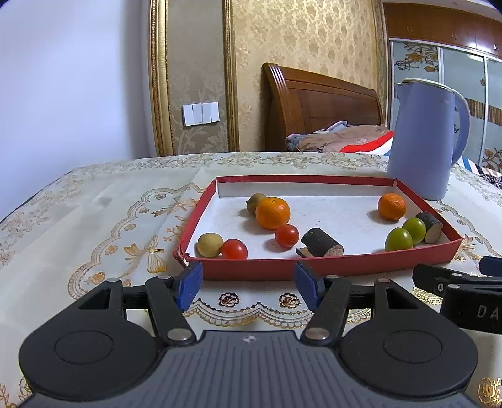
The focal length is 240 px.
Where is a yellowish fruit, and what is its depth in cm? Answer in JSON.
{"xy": [209, 245], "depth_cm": 24.1}
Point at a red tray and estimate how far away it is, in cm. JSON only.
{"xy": [360, 265], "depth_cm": 20.6}
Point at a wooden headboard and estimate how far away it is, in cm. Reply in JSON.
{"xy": [320, 107], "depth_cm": 143.5}
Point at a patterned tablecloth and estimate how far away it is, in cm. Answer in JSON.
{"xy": [94, 220], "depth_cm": 33.1}
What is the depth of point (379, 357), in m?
0.045
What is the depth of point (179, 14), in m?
0.704
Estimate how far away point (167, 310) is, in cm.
7.1
